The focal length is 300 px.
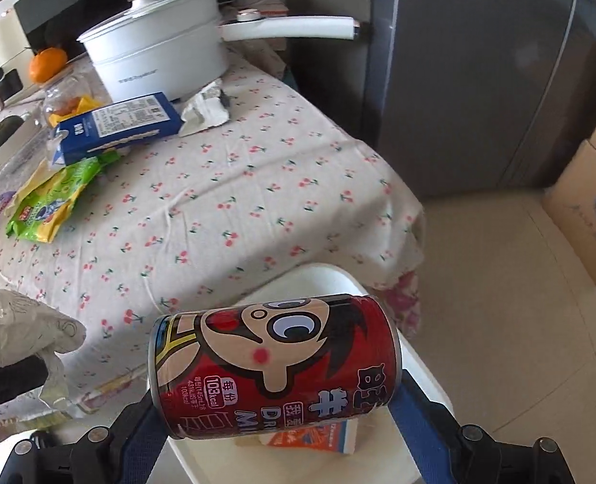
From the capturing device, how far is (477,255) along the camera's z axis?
59.0 centimetres

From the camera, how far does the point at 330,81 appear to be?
1.908 feet

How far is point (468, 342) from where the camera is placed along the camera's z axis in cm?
48.2

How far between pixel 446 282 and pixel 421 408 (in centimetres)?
54.6

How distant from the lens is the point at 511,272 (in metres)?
0.56

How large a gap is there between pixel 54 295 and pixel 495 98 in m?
0.73

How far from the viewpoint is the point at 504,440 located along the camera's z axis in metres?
0.36

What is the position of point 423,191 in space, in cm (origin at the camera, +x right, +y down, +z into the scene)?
(27.4, -11.8, 60.5)

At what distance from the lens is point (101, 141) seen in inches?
10.95

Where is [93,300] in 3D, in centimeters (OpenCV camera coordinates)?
(-18.4, 4.6, 21.8)

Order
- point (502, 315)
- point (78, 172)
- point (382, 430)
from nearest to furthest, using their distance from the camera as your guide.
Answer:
point (78, 172), point (382, 430), point (502, 315)

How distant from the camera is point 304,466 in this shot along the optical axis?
0.34m

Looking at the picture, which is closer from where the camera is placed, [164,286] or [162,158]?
[164,286]

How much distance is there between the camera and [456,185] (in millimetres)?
615

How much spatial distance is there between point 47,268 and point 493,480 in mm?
389

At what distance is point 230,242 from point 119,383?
0.19 metres

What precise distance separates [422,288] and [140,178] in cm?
51.8

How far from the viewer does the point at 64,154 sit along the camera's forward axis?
250 millimetres

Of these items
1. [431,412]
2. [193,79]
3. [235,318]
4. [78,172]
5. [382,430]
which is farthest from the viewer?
[193,79]

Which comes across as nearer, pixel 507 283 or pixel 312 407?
pixel 312 407

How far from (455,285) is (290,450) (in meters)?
0.45

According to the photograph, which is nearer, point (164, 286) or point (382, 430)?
point (164, 286)

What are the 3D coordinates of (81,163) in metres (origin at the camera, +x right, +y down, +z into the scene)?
(-0.281, -0.120, 0.307)
